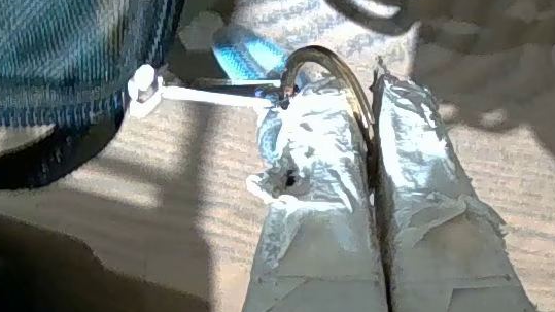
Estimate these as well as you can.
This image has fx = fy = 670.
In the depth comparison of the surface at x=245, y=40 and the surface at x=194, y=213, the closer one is the surface at x=245, y=40.
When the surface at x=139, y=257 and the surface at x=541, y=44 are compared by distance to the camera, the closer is the surface at x=541, y=44.
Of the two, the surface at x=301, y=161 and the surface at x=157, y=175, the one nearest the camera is the surface at x=301, y=161.
